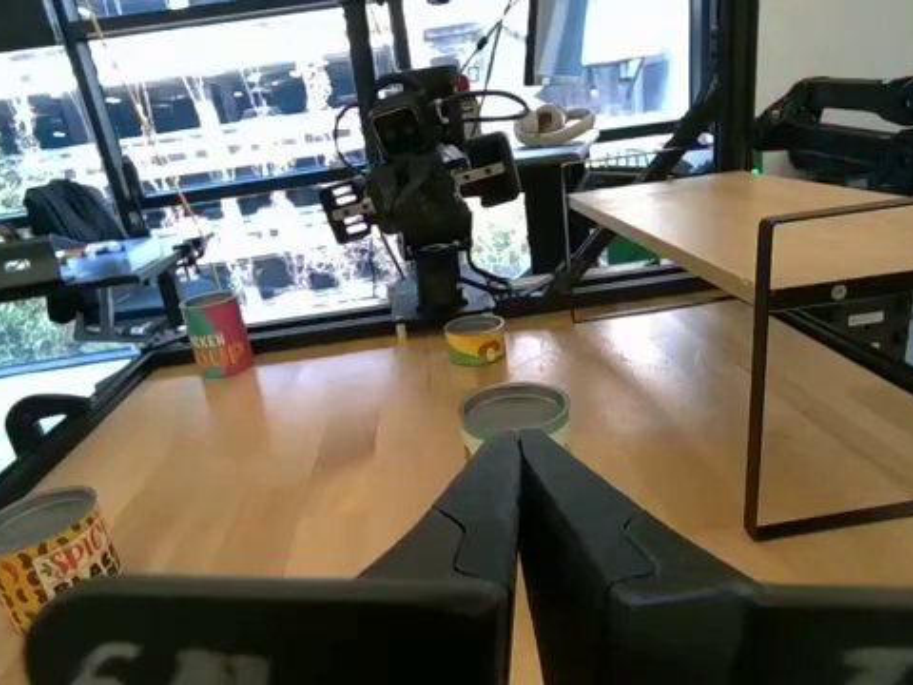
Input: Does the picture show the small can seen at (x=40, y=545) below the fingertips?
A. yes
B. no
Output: A
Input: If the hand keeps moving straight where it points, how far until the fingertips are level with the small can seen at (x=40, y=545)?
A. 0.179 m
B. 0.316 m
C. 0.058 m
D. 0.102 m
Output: A
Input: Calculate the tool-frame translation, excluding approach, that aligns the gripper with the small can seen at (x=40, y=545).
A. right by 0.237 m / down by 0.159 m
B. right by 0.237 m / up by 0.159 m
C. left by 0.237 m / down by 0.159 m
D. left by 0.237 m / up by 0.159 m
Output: C
